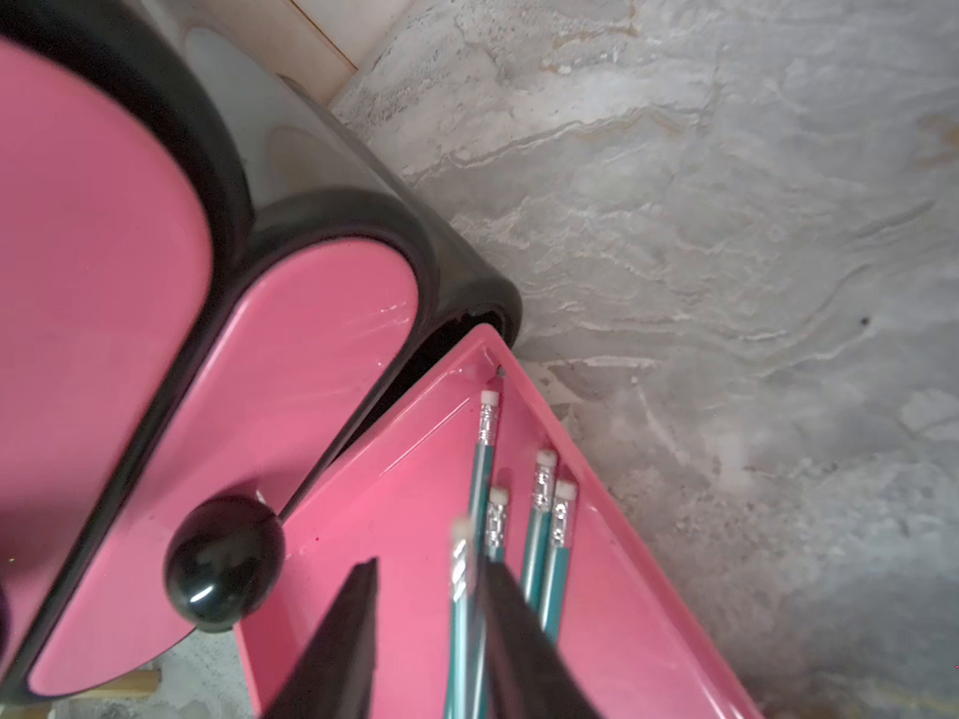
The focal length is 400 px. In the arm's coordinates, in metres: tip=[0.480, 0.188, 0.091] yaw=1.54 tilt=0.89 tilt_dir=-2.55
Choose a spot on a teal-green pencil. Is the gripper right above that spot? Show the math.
Teal-green pencil: at (554, 588)
Where the gripper would land: (533, 542)
Error right in the image ≈ 0.005 m
Error up in the image ≈ -0.013 m
Image right, in the arm's axes = (cos(yaw), sin(yaw)) = (cos(1.54), sin(1.54)) = (0.031, 1.000)
Image up, in the arm's axes = (-sin(yaw), cos(yaw)) = (-1.000, 0.031)
Move = error right × image right + error up × image up = 0.005 × (0.031, 1.000) + (-0.013) × (-1.000, 0.031) = (0.013, 0.005) m
Target = tip + move = (0.480, 0.188) + (0.013, 0.005) = (0.493, 0.193) m
Length of the move = √(0.013² + 0.005²) = 0.014 m
Lined up (within 0.02 m)? 0.014 < 0.02, so yes
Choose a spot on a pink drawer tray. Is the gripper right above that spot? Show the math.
Pink drawer tray: at (382, 507)
Where the gripper would land: (533, 542)
Error right in the image ≈ -0.072 m
Error up in the image ≈ 0.006 m
Image right, in the arm's axes = (cos(yaw), sin(yaw)) = (cos(1.54), sin(1.54)) = (0.031, 1.000)
Image up, in the arm's axes = (-sin(yaw), cos(yaw)) = (-1.000, 0.031)
Move = error right × image right + error up × image up = -0.072 × (0.031, 1.000) + 0.006 × (-1.000, 0.031) = (-0.008, -0.072) m
Target = tip + move = (0.480, 0.188) + (-0.008, -0.072) = (0.472, 0.116) m
Length of the move = √((-0.008)² + (-0.072)²) = 0.072 m
Lined up (within 0.02 m)? 0.072 ≥ 0.02, so no
